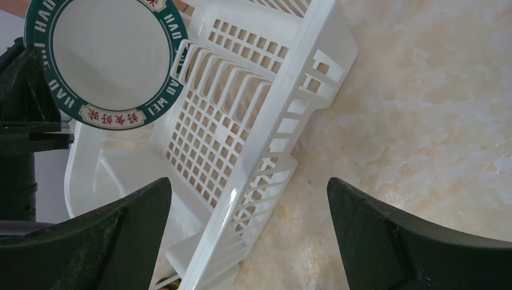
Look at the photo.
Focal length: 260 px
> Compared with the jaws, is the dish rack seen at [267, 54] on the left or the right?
Right, no doubt.
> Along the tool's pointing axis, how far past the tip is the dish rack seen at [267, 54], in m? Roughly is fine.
0.23 m from the fingertips.
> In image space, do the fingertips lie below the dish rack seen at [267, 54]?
Yes.
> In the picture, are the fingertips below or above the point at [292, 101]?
The fingertips appear below the point at [292, 101] in the picture.
